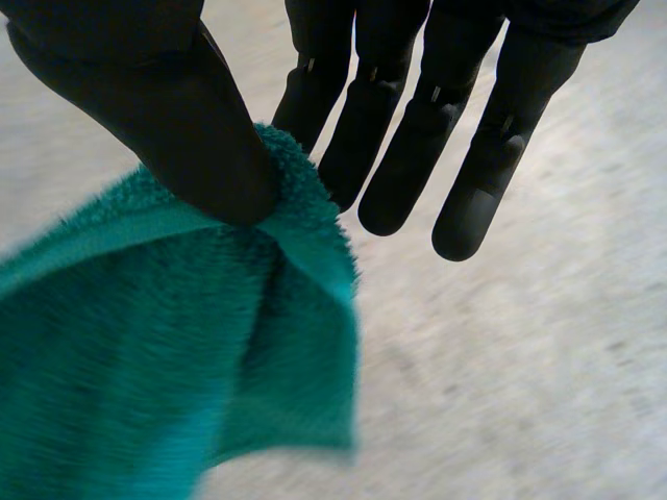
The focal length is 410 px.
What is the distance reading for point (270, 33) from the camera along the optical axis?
2.323ft

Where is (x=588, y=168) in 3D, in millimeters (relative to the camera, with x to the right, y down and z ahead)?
(444, -135, 700)

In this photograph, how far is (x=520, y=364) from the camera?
563 mm

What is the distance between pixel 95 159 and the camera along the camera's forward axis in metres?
0.58

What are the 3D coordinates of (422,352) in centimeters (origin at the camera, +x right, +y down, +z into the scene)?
(12.4, 14.2, 54.9)

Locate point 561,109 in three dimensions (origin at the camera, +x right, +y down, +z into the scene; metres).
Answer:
(0.419, -0.248, 0.738)

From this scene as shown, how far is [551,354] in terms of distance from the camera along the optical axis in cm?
57.5

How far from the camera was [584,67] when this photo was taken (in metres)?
0.79

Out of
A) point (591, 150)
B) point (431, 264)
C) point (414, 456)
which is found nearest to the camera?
point (414, 456)

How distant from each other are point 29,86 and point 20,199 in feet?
0.62

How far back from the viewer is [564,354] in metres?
0.58

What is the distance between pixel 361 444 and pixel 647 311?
482mm

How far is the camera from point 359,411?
51.2 cm

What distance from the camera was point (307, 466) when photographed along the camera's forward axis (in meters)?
0.48

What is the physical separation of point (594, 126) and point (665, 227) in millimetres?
210

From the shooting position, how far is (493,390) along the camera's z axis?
546 mm

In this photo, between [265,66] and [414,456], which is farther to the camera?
[265,66]

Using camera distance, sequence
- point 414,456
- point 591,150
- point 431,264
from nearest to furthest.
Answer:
1. point 414,456
2. point 431,264
3. point 591,150

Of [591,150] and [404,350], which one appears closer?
[404,350]

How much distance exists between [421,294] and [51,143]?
0.57 m

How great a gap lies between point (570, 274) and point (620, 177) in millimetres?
224

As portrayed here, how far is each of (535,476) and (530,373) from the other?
12.7 centimetres
